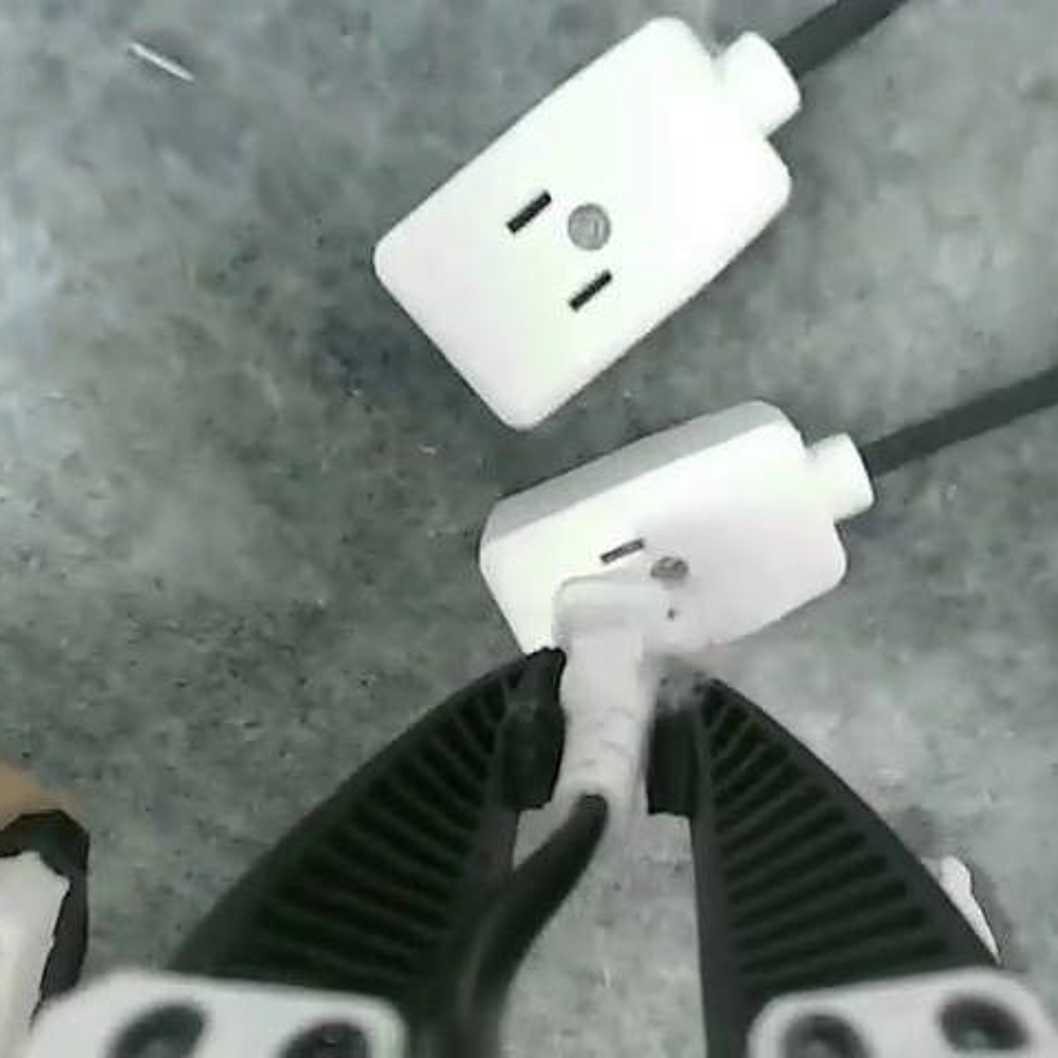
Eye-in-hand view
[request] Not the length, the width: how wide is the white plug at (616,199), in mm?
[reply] Roughly 30 millimeters
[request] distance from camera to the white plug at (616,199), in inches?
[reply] Roughly 5.0 inches
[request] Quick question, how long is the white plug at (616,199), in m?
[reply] Roughly 0.057 meters
